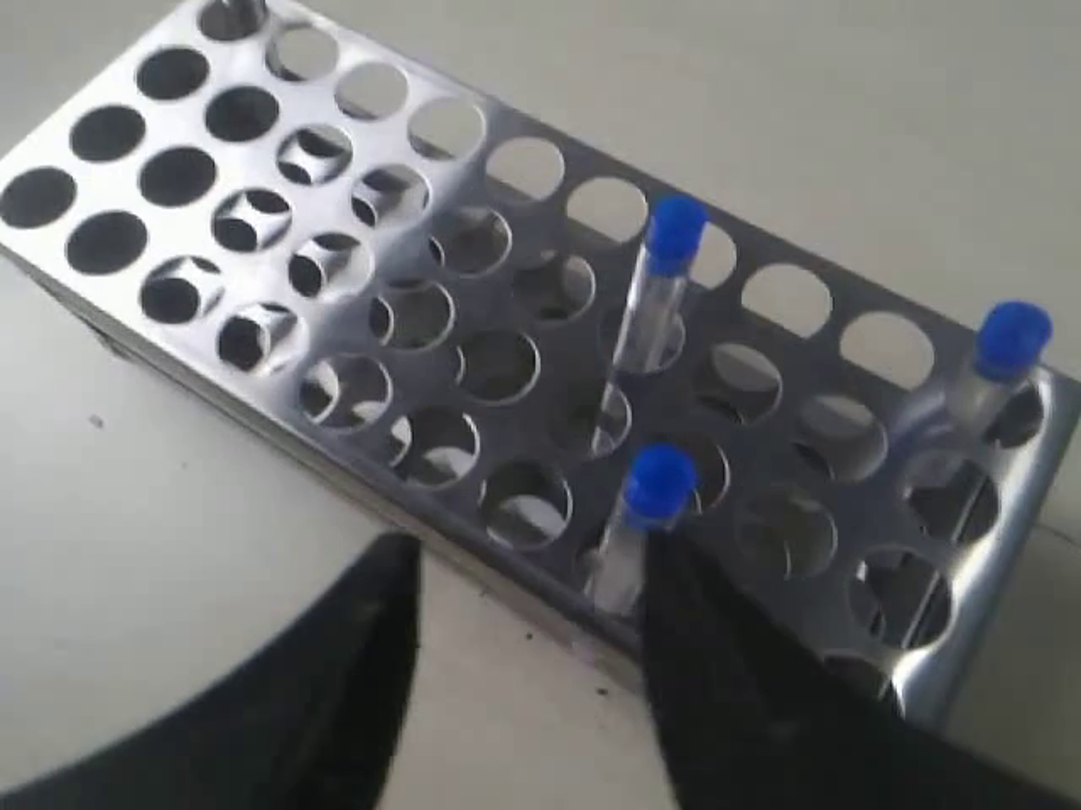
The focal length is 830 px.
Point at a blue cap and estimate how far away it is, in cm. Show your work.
Position in the image: (1015, 333)
Edge pixels: (993, 379), (1030, 305)
Span in pixels = √((1030 − 993)² + (379 − 305)²) = 83 px
Physical span ≈ 1.6 cm
Depth = focal length × physical span ÷ span in pixels = 830 × 1.6 ÷ 83 = 16.0 cm
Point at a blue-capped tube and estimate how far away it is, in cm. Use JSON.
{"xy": [662, 480], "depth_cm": 15.2}
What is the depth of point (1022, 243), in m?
0.308
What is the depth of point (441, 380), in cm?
20.0
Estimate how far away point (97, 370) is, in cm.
29.8
